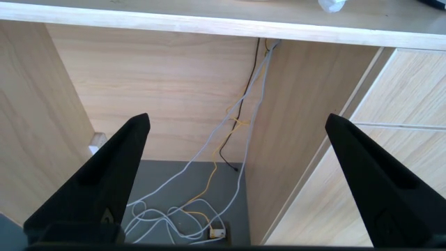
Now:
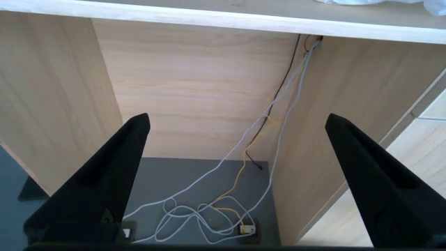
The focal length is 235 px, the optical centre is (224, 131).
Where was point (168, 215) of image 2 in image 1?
[136, 218]
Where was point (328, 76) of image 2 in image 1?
[285, 76]
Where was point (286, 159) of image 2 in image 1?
[255, 162]
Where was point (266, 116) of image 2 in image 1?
[236, 118]
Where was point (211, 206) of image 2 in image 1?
[181, 209]
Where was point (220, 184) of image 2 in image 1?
[193, 186]
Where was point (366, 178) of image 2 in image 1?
on the gripper
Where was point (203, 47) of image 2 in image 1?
[162, 46]
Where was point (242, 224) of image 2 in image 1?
[210, 228]
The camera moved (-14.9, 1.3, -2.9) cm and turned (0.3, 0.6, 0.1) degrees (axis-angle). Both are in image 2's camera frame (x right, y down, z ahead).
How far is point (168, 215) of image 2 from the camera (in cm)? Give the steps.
In image 1: (136, 218)
Lens distortion: small
Corrected for the turn = (136, 218) rotated by (-0.3, -0.6, -0.1) degrees = (133, 220)
Shift in x = 133 − 168 = -35 px
Pixels from centre = 133 − 224 = -91 px
Depth = (focal length × move right − pixels from centre × move ahead) ÷ shift = (235 × (-14.9) − (-91) × (-2.9)) ÷ (-35) = (-3501.5 − 263.9) ÷ (-35) = -3765.4 ÷ (-35) = 107.6 cm
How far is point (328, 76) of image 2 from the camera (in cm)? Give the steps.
In image 1: (285, 76)
Lens distortion: small
Corrected for the turn = (285, 76) rotated by (-0.3, -0.6, -0.1) degrees = (282, 77)
Shift in x = 282 − 328 = -46 px
Pixels from centre = 282 − 224 = 58 px
Depth = (focal length × move right − pixels from centre × move ahead) ÷ shift = (235 × (-14.9) − 58 × (-2.9)) ÷ (-46) = (-3501.5 − (-168.2)) ÷ (-46) = -3333.3 ÷ (-46) = 72.5 cm
